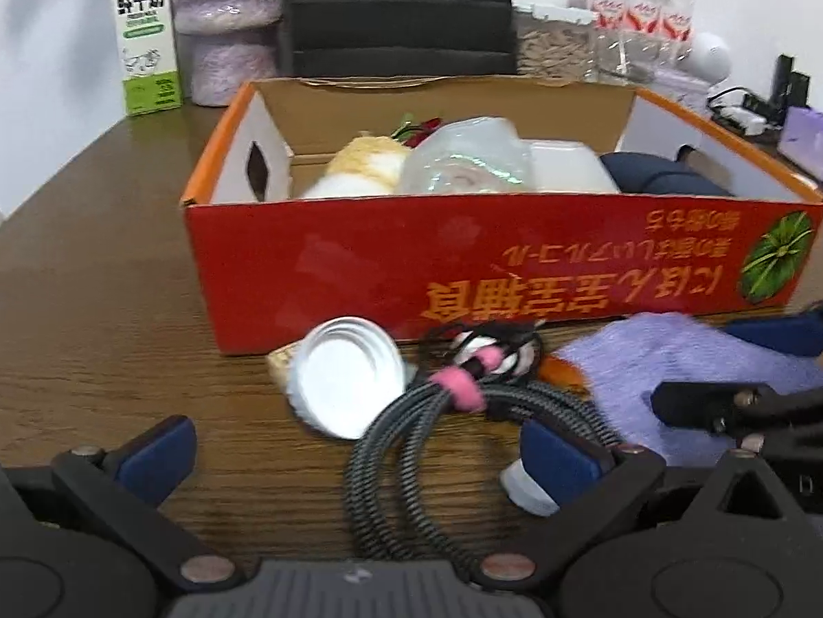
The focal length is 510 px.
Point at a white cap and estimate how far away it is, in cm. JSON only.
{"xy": [346, 367], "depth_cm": 18.1}
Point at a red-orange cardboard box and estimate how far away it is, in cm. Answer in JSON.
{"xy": [285, 265], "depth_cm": 18.5}
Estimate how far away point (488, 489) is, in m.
0.16
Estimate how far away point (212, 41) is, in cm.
52.8
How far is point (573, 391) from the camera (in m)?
0.18
